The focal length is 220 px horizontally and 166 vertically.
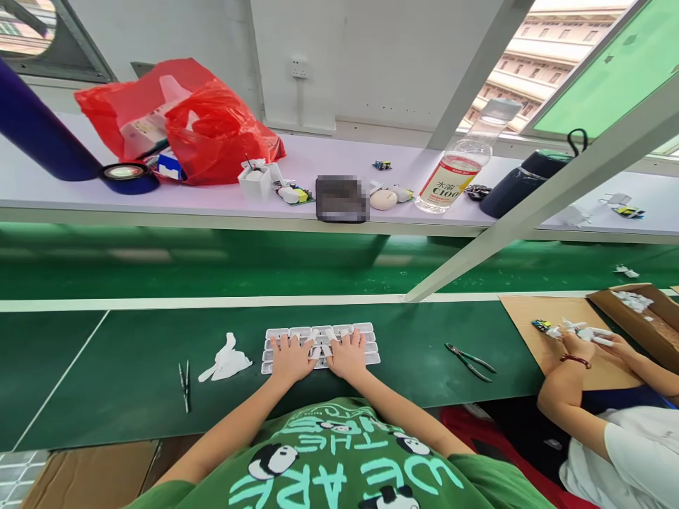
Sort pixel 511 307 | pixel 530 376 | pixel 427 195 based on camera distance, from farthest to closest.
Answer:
pixel 511 307 > pixel 530 376 > pixel 427 195

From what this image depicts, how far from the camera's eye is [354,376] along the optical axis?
1.562 feet

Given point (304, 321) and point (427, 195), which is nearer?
point (427, 195)

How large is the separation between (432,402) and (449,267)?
45.4cm

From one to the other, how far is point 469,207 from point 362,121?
1.85 meters

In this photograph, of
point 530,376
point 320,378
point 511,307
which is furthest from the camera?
point 511,307

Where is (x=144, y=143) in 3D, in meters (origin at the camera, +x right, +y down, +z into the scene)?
(-0.310, -0.235, 0.365)

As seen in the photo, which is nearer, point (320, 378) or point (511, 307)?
point (320, 378)

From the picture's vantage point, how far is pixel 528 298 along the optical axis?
0.83 meters

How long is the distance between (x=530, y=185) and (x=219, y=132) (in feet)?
1.63

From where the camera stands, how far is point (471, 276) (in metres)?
0.91

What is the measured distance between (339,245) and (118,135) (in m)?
0.73

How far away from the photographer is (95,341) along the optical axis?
1.889 ft

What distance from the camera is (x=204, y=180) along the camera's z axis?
0.36 meters

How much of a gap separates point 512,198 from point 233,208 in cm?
47.9

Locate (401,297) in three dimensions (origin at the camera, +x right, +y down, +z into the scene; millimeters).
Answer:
(210, 195, 743)

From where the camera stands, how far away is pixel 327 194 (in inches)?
15.74

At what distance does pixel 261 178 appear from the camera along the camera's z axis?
0.33 metres

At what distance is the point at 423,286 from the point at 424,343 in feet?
0.77

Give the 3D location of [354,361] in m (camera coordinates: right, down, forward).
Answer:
(0.037, 0.337, 0.515)

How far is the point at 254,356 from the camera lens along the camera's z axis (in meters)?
0.58

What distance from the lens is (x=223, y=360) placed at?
22.05 inches
